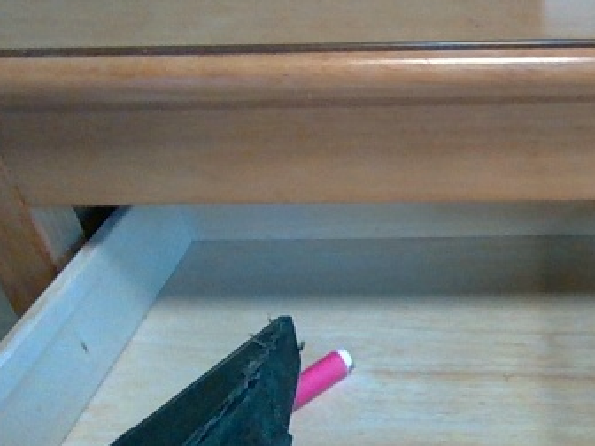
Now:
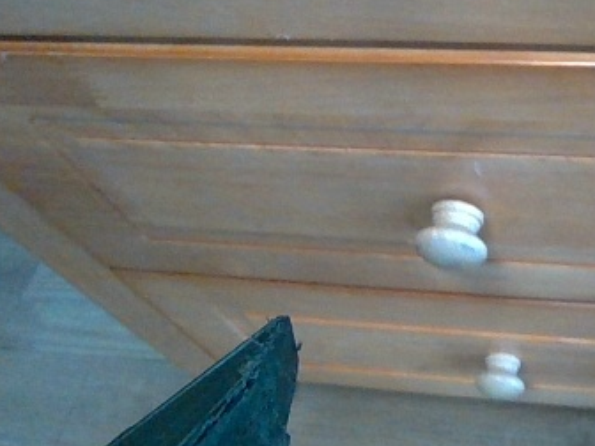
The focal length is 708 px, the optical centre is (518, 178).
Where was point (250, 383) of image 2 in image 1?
on the gripper
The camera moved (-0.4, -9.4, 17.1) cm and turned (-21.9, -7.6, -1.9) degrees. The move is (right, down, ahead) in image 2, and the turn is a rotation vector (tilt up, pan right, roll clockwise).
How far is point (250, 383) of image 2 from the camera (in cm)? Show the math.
Match in image 1: it moves with the camera, so can't triangulate
Estimated depth ≈ 8.3 cm
